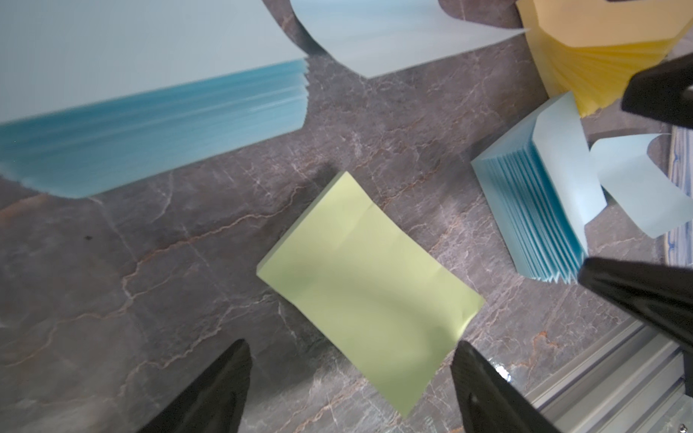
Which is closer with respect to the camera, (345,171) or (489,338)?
(345,171)

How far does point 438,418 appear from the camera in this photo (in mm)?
141

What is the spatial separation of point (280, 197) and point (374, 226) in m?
0.041

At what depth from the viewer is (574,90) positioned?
14.6 cm

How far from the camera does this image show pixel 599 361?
0.641 ft

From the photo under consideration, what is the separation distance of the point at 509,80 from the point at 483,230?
0.083 meters

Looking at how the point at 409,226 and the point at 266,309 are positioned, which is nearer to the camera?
the point at 266,309

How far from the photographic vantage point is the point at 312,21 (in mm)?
104

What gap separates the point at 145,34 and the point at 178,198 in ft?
0.159

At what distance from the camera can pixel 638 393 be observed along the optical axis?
0.215m

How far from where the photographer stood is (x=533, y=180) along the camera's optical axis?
0.403ft

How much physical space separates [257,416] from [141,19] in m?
0.142

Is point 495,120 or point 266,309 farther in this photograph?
point 495,120

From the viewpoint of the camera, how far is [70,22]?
0.075m

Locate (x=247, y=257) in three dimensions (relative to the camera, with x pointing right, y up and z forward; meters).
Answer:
(-0.040, -0.016, 0.102)

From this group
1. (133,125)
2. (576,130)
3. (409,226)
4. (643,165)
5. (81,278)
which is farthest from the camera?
(643,165)

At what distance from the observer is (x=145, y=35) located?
0.244 feet

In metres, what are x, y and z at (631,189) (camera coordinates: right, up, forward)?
(0.212, 0.019, 0.185)

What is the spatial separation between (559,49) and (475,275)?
129mm

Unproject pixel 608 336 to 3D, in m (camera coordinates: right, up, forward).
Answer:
(0.205, -0.088, 0.197)

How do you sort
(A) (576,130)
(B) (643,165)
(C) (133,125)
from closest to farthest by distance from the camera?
(C) (133,125) < (A) (576,130) < (B) (643,165)

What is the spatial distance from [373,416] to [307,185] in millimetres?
111

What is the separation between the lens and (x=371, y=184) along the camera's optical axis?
11.9cm
